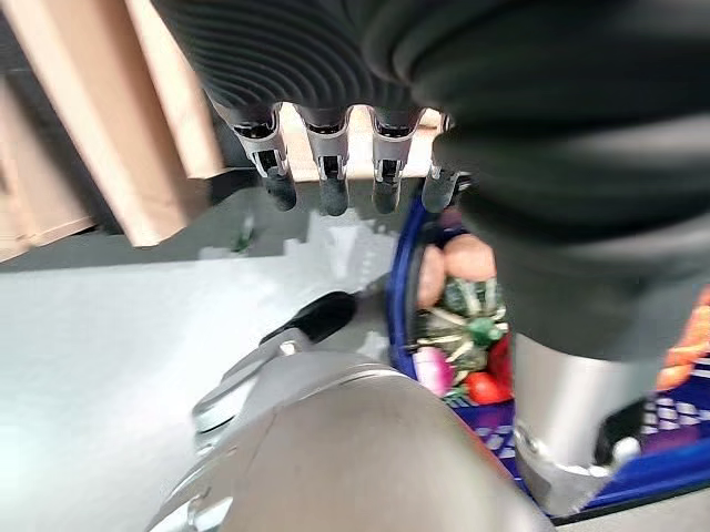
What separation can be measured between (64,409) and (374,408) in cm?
71.7

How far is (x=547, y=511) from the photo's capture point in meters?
0.072

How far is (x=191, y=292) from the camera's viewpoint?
0.625 meters

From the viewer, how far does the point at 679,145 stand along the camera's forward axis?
0.125ft

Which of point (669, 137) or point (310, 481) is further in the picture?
point (310, 481)

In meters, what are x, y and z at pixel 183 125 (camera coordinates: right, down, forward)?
(-0.108, -0.098, 0.211)

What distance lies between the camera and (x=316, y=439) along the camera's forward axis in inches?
5.94

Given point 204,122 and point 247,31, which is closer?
point 247,31

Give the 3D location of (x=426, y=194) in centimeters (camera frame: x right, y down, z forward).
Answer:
(3.1, -4.4, 16.5)

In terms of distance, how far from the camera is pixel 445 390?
1.507 feet

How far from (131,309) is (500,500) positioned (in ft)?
2.230

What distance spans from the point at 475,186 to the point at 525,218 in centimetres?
1.1

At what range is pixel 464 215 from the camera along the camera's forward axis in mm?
66

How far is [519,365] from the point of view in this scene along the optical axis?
0.225 feet

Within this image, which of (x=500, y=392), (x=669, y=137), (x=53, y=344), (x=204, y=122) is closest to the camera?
(x=669, y=137)

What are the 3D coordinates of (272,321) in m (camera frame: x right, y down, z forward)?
(-0.165, 0.066, 0.643)

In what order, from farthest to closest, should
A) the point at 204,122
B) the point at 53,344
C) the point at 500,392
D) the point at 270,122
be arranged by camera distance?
1. the point at 53,344
2. the point at 500,392
3. the point at 204,122
4. the point at 270,122

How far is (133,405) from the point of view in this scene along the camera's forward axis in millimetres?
628

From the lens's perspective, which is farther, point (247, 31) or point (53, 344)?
point (53, 344)

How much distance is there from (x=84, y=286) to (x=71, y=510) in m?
0.408

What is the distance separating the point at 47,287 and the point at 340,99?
75.3 cm

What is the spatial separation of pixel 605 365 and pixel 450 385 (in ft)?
1.459

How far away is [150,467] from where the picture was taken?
0.633 m
